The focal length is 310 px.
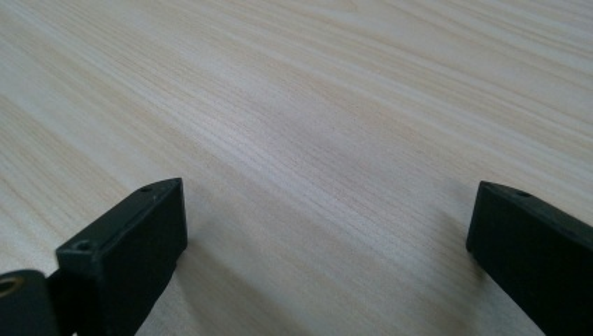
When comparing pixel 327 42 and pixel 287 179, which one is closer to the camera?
pixel 287 179

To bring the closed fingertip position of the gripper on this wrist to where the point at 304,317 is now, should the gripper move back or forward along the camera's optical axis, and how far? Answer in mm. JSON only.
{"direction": "back", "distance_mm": 23}

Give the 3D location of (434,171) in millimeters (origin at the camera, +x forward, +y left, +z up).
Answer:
(111, -50, -1)

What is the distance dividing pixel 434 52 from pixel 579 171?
0.07 m

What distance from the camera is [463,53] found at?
5.41 inches

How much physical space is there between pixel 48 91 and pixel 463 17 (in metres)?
0.19

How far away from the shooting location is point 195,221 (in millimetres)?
103

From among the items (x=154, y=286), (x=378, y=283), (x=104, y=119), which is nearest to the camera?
(x=154, y=286)

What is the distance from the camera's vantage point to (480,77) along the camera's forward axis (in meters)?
0.13

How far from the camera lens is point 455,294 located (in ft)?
0.30

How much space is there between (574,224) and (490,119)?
7.2 cm

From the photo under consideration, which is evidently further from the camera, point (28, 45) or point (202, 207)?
point (28, 45)

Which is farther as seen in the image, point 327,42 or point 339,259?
point 327,42

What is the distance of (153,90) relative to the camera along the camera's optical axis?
129 mm

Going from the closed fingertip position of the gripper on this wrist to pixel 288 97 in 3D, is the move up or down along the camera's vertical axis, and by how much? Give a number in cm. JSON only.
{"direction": "up", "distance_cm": 3.6}

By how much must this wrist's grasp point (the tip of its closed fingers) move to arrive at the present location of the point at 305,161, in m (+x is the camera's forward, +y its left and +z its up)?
(0.000, 0.005, 0.009)

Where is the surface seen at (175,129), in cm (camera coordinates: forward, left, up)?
(12.0, 4.8, 1.5)

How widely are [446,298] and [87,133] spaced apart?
14.1 centimetres

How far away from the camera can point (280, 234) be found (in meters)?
0.10

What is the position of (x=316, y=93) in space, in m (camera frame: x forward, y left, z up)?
(0.128, -0.009, 0.031)

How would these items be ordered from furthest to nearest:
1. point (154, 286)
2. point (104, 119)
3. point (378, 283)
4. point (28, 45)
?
point (28, 45)
point (104, 119)
point (378, 283)
point (154, 286)

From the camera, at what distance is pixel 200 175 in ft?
0.36

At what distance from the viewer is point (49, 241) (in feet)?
0.33

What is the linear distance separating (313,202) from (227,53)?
0.266 ft

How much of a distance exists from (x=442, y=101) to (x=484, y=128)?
0.063ft

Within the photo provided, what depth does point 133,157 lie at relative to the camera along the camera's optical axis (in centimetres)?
11.4

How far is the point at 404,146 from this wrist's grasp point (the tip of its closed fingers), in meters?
0.04
